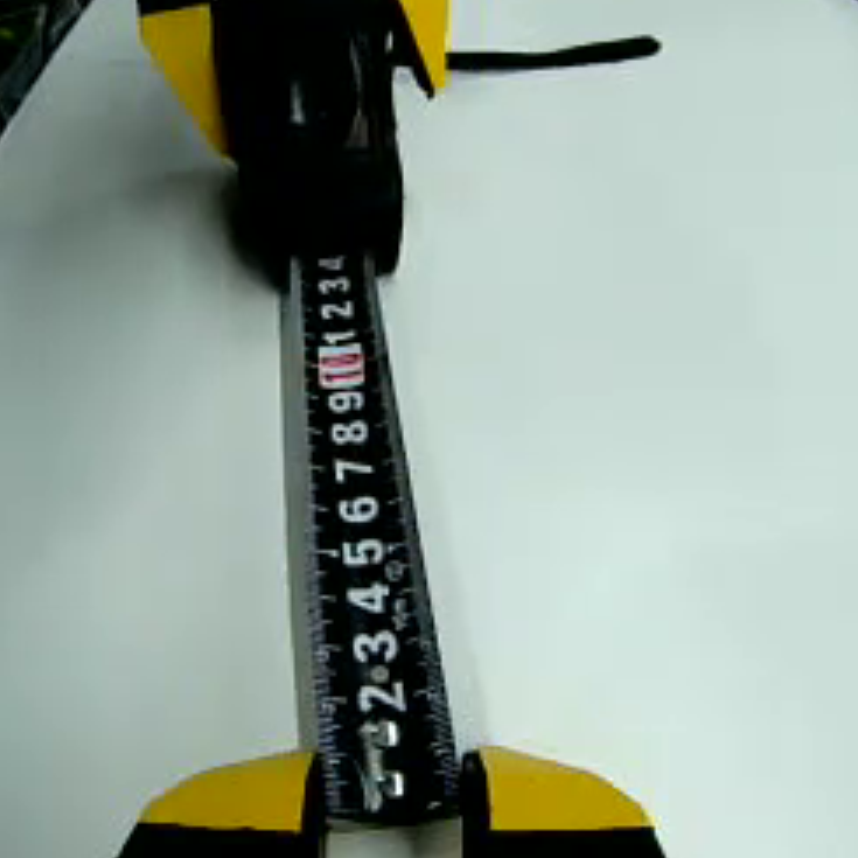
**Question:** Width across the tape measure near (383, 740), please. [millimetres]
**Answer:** 22 mm

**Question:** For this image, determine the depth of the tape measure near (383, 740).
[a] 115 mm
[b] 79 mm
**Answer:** [a]

